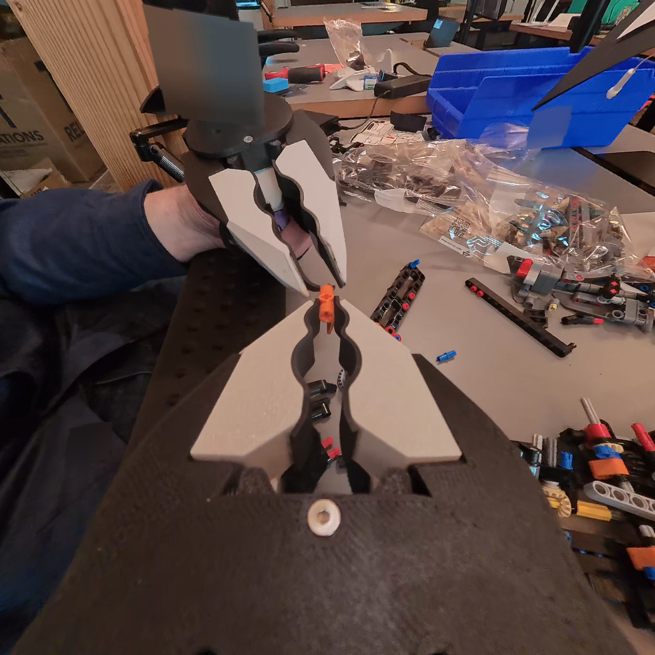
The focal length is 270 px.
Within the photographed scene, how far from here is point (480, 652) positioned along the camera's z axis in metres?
0.036

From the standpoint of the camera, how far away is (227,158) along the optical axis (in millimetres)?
177

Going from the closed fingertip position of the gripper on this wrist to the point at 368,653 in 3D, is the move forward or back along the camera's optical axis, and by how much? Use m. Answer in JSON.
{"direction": "back", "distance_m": 0.116}

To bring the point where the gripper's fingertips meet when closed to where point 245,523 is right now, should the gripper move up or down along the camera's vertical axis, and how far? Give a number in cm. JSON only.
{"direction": "down", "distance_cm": 4.9}

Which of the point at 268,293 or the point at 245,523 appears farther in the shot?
the point at 268,293

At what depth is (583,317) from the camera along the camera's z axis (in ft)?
0.784

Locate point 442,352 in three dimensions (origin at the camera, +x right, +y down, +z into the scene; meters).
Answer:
(0.097, 0.021, 0.231)

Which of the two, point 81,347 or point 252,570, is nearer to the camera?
point 252,570

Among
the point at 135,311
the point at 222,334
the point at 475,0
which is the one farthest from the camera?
the point at 475,0

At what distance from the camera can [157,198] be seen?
0.896 ft

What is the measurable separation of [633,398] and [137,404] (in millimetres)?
429

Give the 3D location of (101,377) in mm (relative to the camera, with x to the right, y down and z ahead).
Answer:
(-244, 54, 297)

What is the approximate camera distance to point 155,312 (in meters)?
0.350

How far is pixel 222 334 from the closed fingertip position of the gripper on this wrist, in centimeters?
11.4

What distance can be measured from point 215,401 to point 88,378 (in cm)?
31.1

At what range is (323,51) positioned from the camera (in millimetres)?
1046

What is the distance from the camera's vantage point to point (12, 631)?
0.225 meters

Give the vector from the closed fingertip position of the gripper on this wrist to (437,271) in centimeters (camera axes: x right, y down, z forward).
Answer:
(11.7, -4.5, 14.2)

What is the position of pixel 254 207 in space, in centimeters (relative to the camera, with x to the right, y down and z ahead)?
(-4.2, -6.9, 15.9)

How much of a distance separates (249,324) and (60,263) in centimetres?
20.6

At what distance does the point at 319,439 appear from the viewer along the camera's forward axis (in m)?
0.185

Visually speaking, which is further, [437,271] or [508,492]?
[437,271]

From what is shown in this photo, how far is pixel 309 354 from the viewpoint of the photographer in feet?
0.345

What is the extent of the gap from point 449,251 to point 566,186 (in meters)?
0.253

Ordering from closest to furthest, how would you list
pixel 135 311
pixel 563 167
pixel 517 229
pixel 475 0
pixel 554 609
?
1. pixel 554 609
2. pixel 517 229
3. pixel 135 311
4. pixel 563 167
5. pixel 475 0

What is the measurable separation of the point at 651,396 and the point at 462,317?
0.451ft

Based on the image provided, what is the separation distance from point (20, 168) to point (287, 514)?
326.5 centimetres
